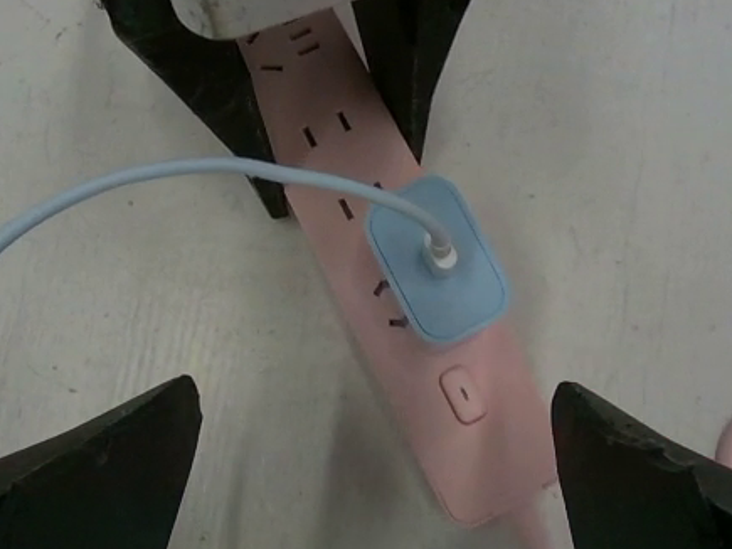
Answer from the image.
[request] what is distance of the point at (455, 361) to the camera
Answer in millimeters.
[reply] 203 millimeters.
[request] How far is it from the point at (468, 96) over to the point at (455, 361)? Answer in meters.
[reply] 0.110 meters.
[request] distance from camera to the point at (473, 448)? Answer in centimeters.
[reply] 19.8 centimeters.
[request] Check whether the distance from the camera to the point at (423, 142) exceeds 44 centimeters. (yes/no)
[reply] No.
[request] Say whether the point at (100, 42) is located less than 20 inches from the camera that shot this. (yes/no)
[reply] Yes.
